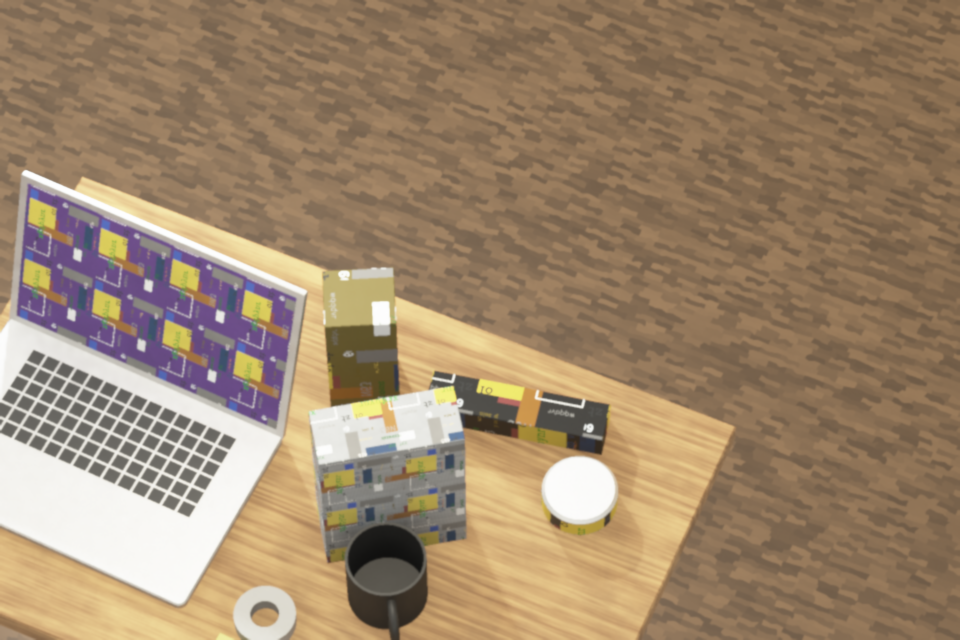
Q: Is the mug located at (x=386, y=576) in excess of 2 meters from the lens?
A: yes
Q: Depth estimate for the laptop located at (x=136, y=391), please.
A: Looks like 4.15 meters.
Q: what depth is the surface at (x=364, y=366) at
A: 4.06 meters from the camera.
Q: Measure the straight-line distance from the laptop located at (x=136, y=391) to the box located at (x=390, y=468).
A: About 0.40 meters.
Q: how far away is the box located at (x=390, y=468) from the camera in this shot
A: I'd estimate 3.89 meters.
